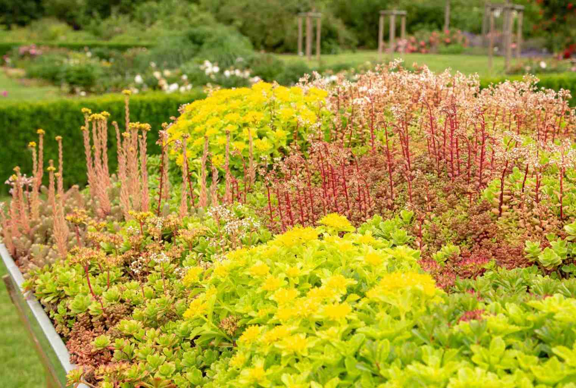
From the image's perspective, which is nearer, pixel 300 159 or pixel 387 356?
pixel 387 356

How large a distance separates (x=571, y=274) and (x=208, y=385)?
162cm

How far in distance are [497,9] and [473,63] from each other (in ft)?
14.2

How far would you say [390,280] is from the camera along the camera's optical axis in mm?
1872

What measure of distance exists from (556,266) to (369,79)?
9.51ft

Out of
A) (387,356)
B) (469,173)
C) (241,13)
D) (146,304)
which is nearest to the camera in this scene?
(387,356)

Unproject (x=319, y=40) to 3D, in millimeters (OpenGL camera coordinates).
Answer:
(1103, 5388, -21203)

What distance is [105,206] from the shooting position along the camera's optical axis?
432cm

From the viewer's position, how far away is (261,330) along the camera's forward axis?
1971 millimetres

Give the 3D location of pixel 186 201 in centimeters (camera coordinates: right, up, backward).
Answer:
(-69, -5, -411)

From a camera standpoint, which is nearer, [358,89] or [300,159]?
[300,159]

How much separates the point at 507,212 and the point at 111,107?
698cm

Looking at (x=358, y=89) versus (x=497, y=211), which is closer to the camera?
(x=497, y=211)

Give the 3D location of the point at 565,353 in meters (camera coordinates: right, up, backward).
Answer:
(0.71, -0.41, -1.54)

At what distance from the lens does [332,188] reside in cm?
356

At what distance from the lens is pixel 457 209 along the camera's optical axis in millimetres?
3154

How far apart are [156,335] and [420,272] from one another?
1.20 meters

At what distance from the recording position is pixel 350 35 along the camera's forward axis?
26.1 meters

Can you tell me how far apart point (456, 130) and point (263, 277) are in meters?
1.77

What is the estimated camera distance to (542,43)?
2295cm

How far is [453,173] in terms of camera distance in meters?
3.48

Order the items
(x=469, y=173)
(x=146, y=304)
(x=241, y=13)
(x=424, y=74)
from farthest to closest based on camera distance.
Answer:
(x=241, y=13), (x=424, y=74), (x=469, y=173), (x=146, y=304)

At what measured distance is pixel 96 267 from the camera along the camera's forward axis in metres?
3.50
